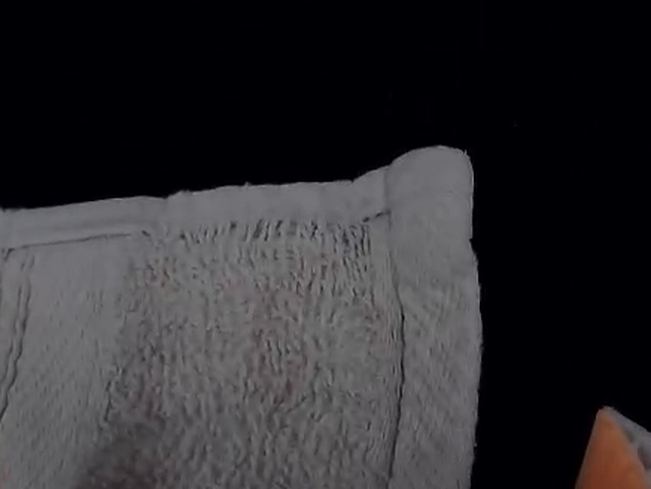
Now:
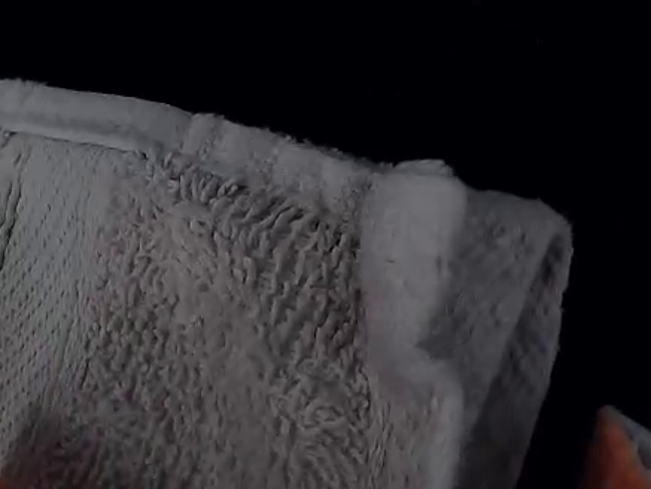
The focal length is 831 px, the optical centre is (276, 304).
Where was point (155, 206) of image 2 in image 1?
moved
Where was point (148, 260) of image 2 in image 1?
moved
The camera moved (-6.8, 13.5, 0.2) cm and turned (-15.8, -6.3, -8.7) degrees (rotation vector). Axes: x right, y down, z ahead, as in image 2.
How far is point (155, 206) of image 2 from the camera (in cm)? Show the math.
In image 1: it moved, so can't triangulate
Depth ~ 13.7 cm
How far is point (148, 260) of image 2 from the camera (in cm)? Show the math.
In image 1: it moved, so can't triangulate
Depth ~ 13.5 cm
